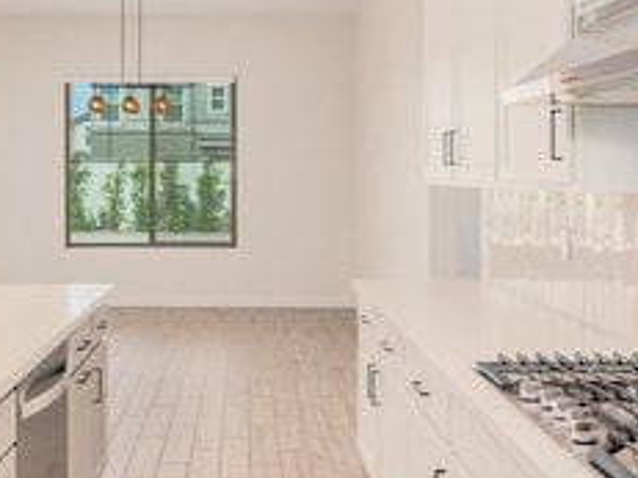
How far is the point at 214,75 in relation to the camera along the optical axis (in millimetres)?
8752

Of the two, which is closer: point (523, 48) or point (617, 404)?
point (617, 404)

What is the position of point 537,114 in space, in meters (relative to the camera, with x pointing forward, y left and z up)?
(2.55, -0.63, 0.37)

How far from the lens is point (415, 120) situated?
611 centimetres

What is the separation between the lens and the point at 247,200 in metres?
8.92

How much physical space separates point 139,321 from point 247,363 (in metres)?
1.97

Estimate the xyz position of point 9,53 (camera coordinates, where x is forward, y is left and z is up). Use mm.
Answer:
(8584, 3299, 1967)

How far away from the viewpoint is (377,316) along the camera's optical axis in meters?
3.48

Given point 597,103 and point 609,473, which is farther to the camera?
point 597,103

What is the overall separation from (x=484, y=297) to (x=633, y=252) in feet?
3.28

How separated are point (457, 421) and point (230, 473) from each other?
2.13m

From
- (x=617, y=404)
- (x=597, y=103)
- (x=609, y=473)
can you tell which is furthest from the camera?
(x=597, y=103)

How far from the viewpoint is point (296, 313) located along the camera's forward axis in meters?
8.71

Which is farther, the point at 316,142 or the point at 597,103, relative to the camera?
the point at 316,142

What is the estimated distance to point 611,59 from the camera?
65.3 inches

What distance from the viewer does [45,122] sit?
869cm

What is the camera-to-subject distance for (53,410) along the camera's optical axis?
2583 mm

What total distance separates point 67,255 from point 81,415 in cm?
607

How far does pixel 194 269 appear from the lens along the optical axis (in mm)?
8928

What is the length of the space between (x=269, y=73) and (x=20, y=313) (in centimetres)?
623

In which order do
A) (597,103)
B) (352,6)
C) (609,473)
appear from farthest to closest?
(352,6)
(597,103)
(609,473)

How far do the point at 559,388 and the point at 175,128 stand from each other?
743 cm

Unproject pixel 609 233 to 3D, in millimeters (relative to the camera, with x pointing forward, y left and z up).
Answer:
(2789, -898, 25)
